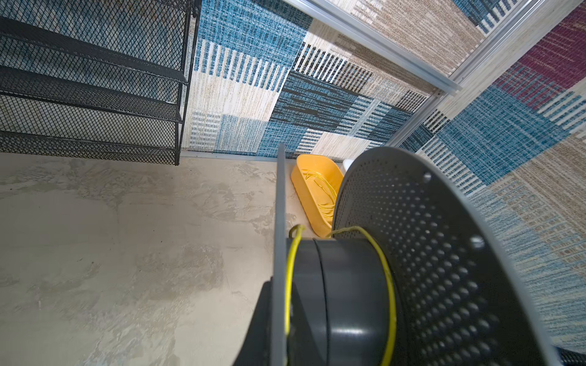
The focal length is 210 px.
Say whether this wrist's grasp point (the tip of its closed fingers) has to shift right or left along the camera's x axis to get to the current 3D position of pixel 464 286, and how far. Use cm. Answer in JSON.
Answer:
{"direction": "right", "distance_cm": 7.2}

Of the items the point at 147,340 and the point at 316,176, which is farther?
the point at 316,176

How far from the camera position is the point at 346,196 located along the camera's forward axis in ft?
0.56

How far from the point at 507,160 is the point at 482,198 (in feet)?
0.38

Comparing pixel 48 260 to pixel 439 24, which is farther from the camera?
pixel 439 24

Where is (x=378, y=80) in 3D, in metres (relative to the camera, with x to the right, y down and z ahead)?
(0.285, -0.265, 0.599)

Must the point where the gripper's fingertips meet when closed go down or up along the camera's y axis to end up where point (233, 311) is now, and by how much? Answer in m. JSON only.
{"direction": "down", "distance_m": 0.169}

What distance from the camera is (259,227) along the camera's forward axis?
479mm

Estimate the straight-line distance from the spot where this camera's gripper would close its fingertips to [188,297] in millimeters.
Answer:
322

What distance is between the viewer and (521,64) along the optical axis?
21.95 inches

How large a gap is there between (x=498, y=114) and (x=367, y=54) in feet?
1.43

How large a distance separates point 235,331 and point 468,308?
35.8 centimetres

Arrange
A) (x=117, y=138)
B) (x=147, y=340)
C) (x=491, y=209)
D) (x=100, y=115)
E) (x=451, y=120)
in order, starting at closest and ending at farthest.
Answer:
(x=147, y=340) < (x=100, y=115) < (x=117, y=138) < (x=491, y=209) < (x=451, y=120)

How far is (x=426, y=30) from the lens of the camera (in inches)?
20.38

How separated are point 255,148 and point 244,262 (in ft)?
1.09

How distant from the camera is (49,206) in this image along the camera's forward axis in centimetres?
33.7

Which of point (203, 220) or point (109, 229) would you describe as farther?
point (203, 220)

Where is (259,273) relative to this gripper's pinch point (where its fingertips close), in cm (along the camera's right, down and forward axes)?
(-4.3, 13.1, 32.0)

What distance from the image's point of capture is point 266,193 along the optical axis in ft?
1.81

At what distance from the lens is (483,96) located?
62.2 cm

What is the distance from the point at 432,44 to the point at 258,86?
1.622 ft

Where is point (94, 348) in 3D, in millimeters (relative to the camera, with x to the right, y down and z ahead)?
(-243, 210, 266)

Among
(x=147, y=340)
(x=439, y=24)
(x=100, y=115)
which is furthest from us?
(x=439, y=24)

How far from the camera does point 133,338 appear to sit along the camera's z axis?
0.940 feet

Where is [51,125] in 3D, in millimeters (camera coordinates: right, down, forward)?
(-436, -90, 388)

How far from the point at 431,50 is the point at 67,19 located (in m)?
0.80

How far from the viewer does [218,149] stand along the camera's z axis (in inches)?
23.19
